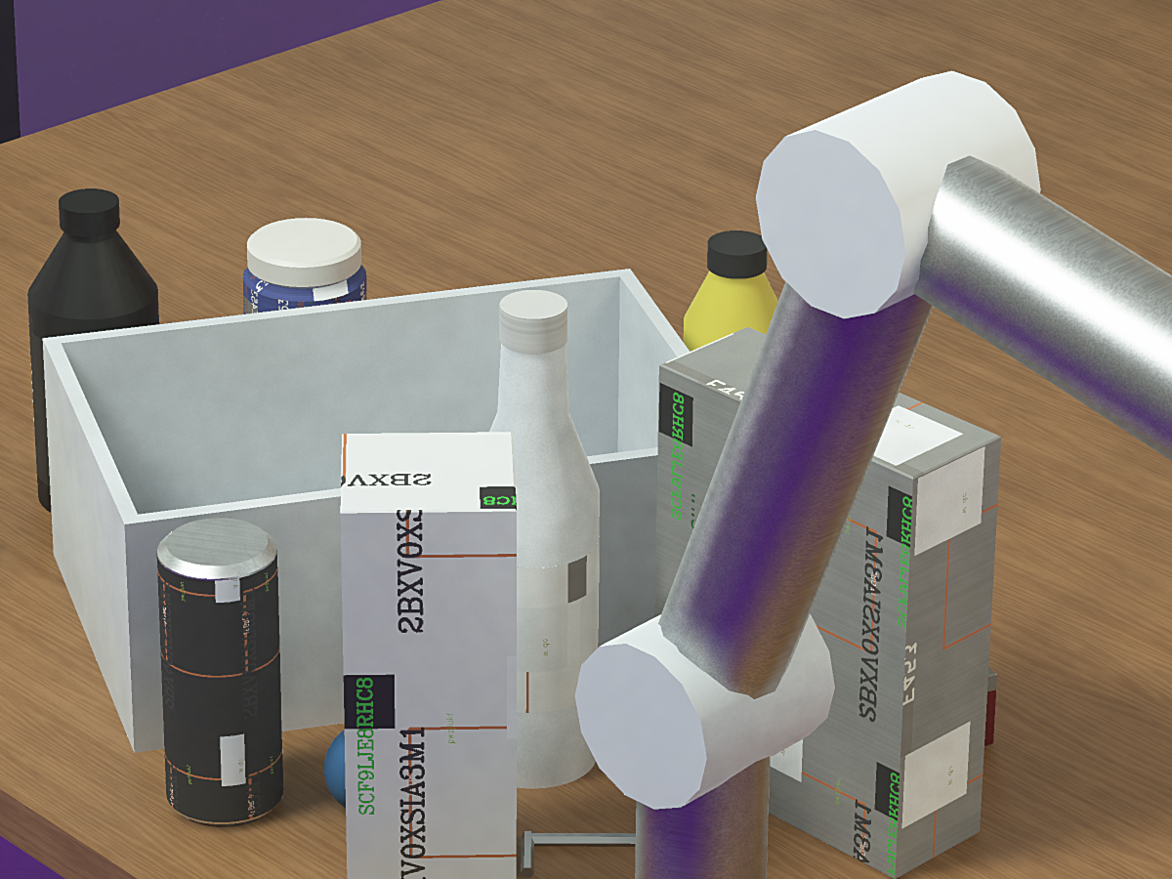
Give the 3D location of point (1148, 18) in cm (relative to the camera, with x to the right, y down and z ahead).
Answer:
(36.1, -27.0, 296.0)

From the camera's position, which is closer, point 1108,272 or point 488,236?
point 1108,272

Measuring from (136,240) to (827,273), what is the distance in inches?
40.32

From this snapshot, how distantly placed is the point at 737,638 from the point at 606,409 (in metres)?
0.557

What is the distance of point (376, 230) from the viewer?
104.64 inches

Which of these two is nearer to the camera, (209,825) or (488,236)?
(209,825)

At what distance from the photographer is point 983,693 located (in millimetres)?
2046

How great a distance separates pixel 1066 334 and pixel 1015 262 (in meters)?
0.034

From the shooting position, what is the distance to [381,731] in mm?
1964

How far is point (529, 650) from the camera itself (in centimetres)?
207.9

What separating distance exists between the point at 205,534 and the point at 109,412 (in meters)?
0.244

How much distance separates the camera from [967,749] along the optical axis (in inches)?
80.75

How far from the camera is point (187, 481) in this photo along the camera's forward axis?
7.555 feet

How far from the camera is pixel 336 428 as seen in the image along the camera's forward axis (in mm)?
2314

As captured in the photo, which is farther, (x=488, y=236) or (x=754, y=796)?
(x=488, y=236)

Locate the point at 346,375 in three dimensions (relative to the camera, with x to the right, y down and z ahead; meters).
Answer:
(-0.120, -0.032, 2.302)

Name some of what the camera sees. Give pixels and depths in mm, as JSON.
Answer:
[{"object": "can", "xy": [221, 671], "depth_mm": 2039}, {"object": "bottle", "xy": [548, 539], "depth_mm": 2054}]

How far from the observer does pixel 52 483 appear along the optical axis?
228.2cm
